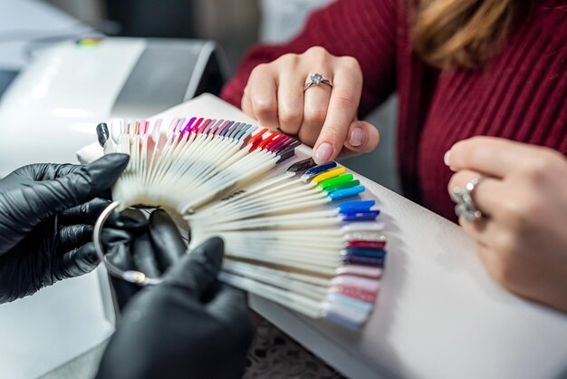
Point (x=313, y=99) and the fan of nail tip samples at pixel (x=260, y=209) differ in depth, and the closer of them is the fan of nail tip samples at pixel (x=260, y=209).
The actual distance between the silver ring on finger at pixel (x=466, y=200) and point (x=472, y=307) is close to 6.4 centimetres.
Looking through the camera, the silver ring on finger at pixel (x=466, y=200) is about 52.5 centimetres away.
The range from the camera to the metal ring holder at pixel (x=110, y=266) is 51.8 centimetres.
In this image, the depth of point (x=240, y=287) is roughly 51.2 centimetres.
Looking through the camera, point (x=524, y=181) is about 49.6 centimetres away.
Measured from the camera, point (x=472, y=307) is 50.8 centimetres away.
